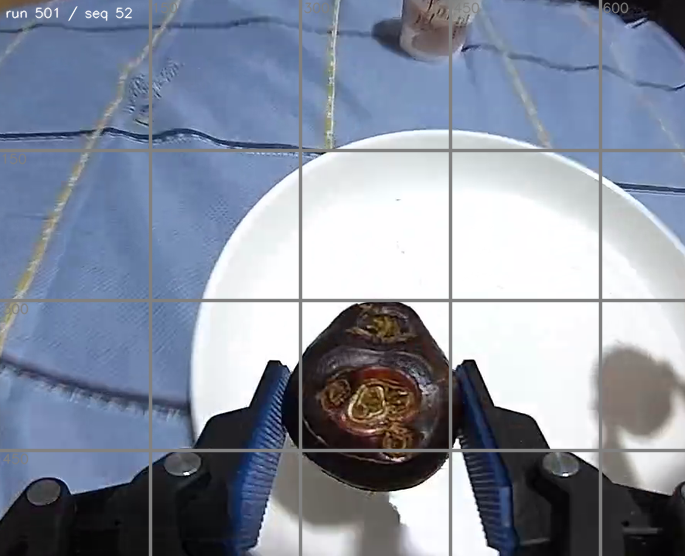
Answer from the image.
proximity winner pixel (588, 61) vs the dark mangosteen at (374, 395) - The dark mangosteen at (374, 395).
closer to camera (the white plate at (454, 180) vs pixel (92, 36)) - The white plate at (454, 180).
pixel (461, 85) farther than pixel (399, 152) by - 10.9 cm.
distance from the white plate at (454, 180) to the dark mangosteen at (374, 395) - 16.8 cm.
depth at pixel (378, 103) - 31.6 cm.
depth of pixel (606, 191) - 23.5 cm.
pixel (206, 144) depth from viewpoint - 27.0 cm.
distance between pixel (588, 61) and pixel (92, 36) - 47.9 cm.
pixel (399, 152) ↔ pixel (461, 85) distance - 15.3 cm.
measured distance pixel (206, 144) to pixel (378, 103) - 12.4 cm.
